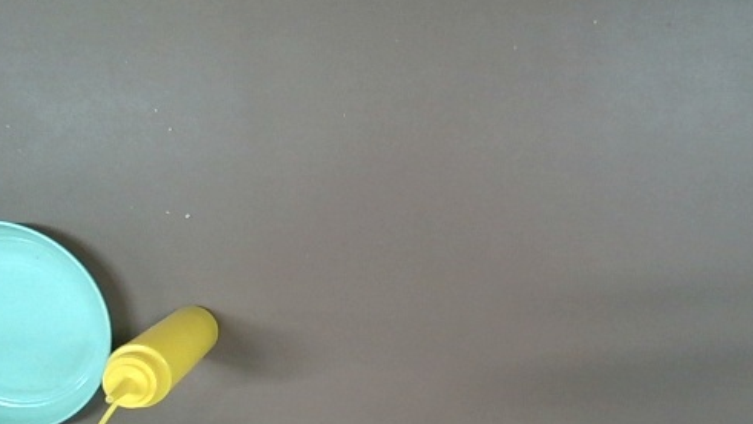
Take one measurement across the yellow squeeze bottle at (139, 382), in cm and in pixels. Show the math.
Actual size ≈ 4.8 cm
Edge pixels: (113, 352), (157, 403)
Apparent size = sqrt((157 - 113)^2 + (403 - 352)^2) = 67 px
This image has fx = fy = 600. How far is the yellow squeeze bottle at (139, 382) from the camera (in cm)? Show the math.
Depth = focal length * actual size / apparent size = 600 * 4.8 / 67 = 43.0 cm
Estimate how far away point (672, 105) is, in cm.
52.3
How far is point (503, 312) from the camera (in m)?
0.56
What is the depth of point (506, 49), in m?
0.51
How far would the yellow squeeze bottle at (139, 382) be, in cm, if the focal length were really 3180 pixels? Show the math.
Depth = focal length * actual size / apparent size = 3180 * 4.8 / 67 = 227.8 cm
